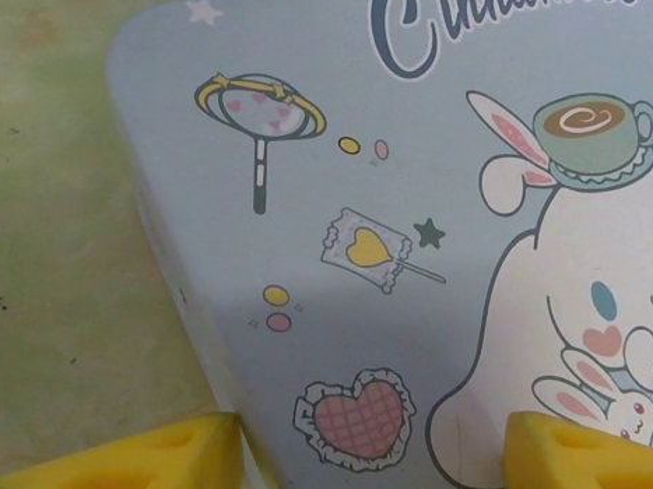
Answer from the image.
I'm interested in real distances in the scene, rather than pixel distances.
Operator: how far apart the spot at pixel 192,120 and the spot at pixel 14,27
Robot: The spot at pixel 14,27 lies at a distance from the spot at pixel 192,120 of about 11.0 cm.
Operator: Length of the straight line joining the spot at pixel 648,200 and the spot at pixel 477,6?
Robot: A string stretched from the spot at pixel 648,200 to the spot at pixel 477,6 would measure 5.6 cm.
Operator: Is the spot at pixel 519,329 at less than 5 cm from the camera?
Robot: no
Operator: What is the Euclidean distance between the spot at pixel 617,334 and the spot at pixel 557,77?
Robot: Taking depth into account, the spot at pixel 617,334 and the spot at pixel 557,77 are 5.6 cm apart.
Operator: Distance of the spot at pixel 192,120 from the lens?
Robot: Relative to the camera, the spot at pixel 192,120 sits at a depth of 9.2 cm.
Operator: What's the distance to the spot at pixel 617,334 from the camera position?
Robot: Seen from the camera, the spot at pixel 617,334 lies at a depth of 10.2 cm.
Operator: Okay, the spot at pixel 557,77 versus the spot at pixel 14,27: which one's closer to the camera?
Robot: Of the spot at pixel 557,77 and the spot at pixel 14,27, the camera is closer to the spot at pixel 557,77.
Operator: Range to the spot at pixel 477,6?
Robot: In this image, the depth of the spot at pixel 477,6 is roughly 11.5 cm.
